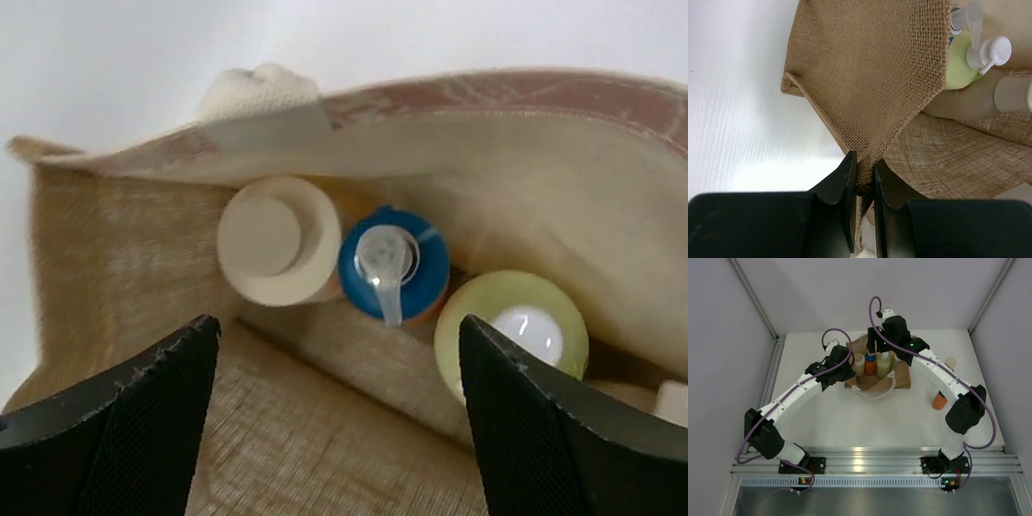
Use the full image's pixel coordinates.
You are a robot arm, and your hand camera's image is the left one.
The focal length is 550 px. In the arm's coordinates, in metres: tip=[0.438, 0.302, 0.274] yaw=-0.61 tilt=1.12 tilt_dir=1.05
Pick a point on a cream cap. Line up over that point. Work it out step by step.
Cream cap: at (277, 243)
Going straight down, the gripper lands at: (400, 359)
Offset right in the picture ≈ -0.049 m
Offset up in the picture ≈ 0.050 m
Picture right, in the arm's axes = (cos(yaw), sin(yaw)) = (cos(-0.61), sin(-0.61)) = (0.820, -0.573)
Picture up, in the arm's axes = (-sin(yaw), cos(yaw)) = (0.573, 0.820)
Move = offset right × picture right + offset up × picture up = -0.049 × (0.820, -0.573) + 0.050 × (0.573, 0.820) = (-0.012, 0.069) m
Target = tip + move = (0.438, 0.302) + (-0.012, 0.069) = (0.426, 0.371) m
Length of the move = √((-0.012)² + 0.069²) = 0.070 m
Lined up already (within 0.02 m)? 0.070 ≥ 0.02, so no
